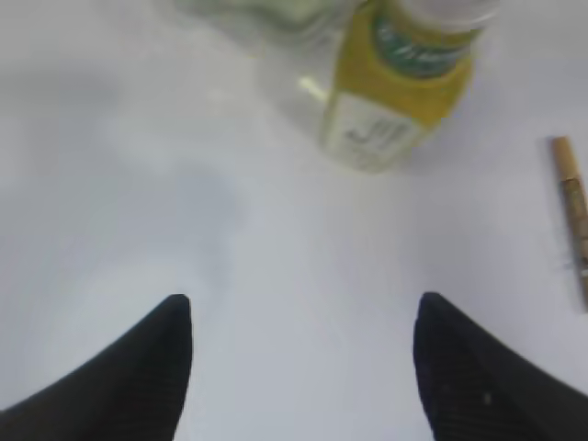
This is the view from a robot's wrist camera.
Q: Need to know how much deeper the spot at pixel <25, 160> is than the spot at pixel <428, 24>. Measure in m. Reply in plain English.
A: I'd say 0.162 metres.
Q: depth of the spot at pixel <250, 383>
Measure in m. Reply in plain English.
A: About 0.310 metres from the camera.
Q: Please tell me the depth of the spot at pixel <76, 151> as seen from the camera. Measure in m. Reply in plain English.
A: Around 0.324 metres.
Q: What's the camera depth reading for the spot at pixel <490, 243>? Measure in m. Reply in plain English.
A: It's about 0.326 metres away.
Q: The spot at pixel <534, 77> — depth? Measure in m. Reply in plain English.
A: Close to 0.342 metres.
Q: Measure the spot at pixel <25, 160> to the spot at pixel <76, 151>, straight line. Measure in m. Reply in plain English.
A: About 0.036 metres, straight-line.
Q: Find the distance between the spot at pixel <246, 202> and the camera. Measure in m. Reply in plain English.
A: That's 0.324 metres.
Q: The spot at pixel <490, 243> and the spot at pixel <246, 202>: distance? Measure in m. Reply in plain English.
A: 0.177 metres
